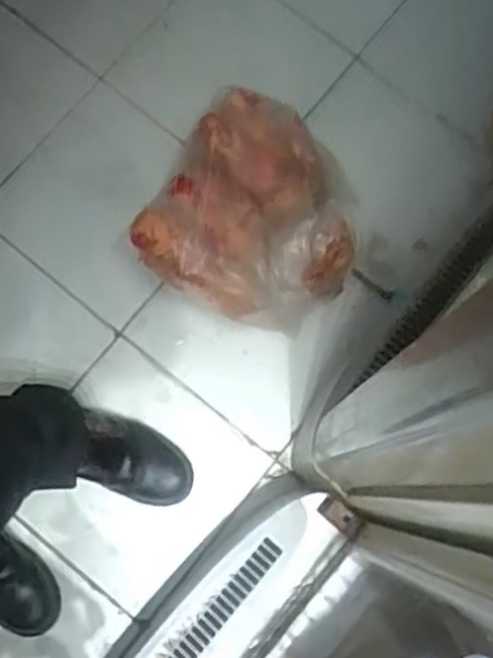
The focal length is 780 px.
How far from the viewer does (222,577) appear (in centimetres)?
86.4

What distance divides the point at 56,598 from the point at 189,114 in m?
0.802

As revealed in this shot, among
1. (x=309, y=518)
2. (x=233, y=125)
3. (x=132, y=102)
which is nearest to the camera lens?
(x=309, y=518)

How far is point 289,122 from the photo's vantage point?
3.739 feet

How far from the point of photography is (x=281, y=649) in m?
0.771

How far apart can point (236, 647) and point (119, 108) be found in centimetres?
85.1

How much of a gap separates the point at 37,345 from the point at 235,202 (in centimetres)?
37.2

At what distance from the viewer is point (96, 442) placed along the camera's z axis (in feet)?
3.494

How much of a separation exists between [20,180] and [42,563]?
644 millimetres

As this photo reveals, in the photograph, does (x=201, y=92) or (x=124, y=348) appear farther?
(x=201, y=92)

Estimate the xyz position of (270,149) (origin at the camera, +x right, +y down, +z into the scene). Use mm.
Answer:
(33, -252, 1082)

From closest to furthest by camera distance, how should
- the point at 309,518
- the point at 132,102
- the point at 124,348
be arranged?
the point at 309,518 < the point at 124,348 < the point at 132,102

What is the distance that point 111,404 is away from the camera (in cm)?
118.5

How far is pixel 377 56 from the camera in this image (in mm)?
1555

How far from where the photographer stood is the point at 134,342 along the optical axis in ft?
3.946

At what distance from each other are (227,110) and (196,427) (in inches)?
18.44

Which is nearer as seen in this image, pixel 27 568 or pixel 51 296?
pixel 27 568

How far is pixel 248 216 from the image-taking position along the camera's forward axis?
3.579ft

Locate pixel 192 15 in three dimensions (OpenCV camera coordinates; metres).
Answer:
(-0.089, -0.517, 1.266)

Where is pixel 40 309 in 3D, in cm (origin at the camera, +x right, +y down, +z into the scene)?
(-31.3, -2.9, 117.4)

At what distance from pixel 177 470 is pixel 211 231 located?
0.343m

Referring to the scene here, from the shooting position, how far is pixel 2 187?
134.7 cm

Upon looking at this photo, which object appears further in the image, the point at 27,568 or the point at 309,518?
the point at 27,568
